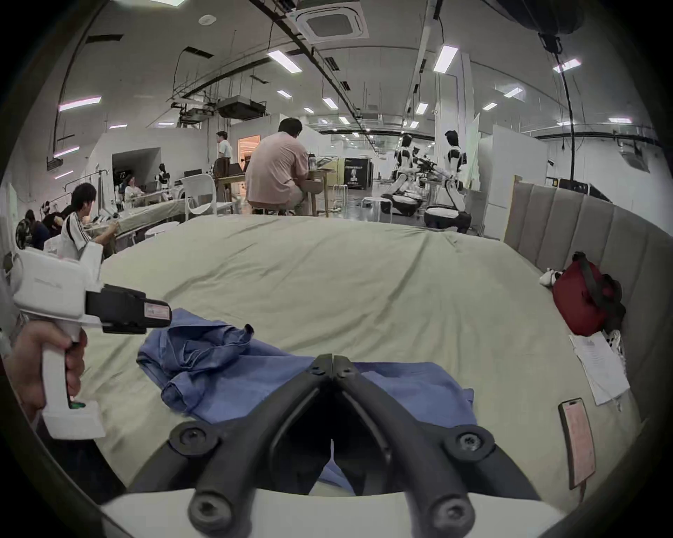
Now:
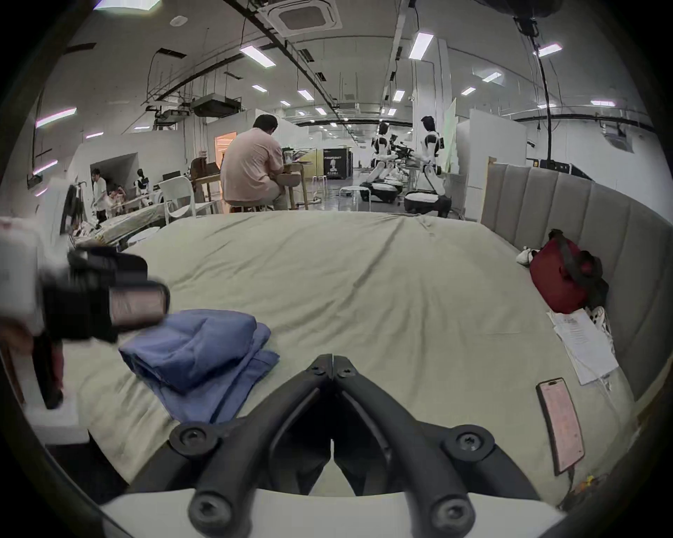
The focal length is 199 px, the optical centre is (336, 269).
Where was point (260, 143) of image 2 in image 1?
[288, 146]
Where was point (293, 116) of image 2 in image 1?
[316, 124]
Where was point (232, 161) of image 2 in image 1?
[259, 163]
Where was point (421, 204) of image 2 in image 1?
[442, 219]
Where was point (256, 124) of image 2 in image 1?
[281, 128]
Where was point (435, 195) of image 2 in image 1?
[456, 211]
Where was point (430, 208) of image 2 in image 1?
[450, 224]
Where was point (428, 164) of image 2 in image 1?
[450, 179]
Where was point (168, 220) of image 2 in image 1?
[188, 216]
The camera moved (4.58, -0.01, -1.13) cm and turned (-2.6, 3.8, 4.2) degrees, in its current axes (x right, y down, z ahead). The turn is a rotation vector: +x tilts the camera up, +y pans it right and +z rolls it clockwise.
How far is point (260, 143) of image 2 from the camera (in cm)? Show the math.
Same point in image 1: (288, 146)
Lens distortion: too large to triangulate
Estimated depth ≈ 128.1 cm
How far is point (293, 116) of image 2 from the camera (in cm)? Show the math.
Same point in image 1: (316, 124)
Lens distortion: too large to triangulate
Estimated depth ≈ 630.0 cm
